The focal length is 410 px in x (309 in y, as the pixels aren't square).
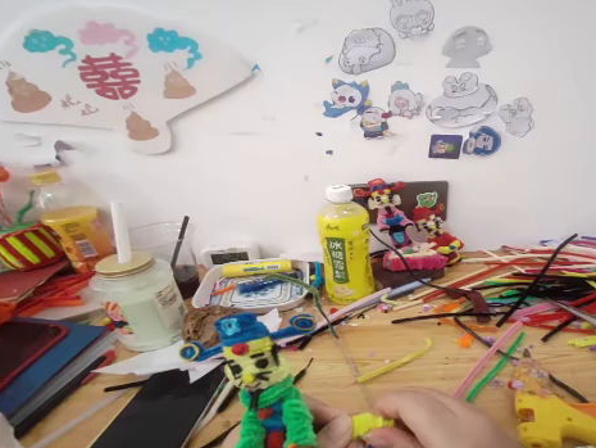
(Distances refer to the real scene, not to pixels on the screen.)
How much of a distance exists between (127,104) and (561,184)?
1.987 ft

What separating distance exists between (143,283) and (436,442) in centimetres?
35.9

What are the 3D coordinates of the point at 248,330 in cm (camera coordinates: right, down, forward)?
(-2.4, 7.8, 24.0)

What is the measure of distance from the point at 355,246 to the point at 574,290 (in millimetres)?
281

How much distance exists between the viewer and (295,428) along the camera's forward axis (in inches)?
8.72

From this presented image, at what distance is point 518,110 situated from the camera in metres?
0.49

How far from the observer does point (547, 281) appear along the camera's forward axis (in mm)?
464

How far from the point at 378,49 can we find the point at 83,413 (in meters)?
0.59

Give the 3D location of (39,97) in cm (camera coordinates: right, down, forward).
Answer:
(-31.0, -21.0, 57.3)

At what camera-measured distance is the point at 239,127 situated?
22.09 inches

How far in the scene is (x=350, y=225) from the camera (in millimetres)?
463

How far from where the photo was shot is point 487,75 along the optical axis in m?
0.47

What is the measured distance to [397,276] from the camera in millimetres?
540

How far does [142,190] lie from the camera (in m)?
0.64

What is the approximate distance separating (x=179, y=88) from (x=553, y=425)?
1.971ft

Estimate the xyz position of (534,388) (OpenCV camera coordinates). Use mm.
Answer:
(209, 193, 334)

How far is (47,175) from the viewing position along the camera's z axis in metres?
0.61
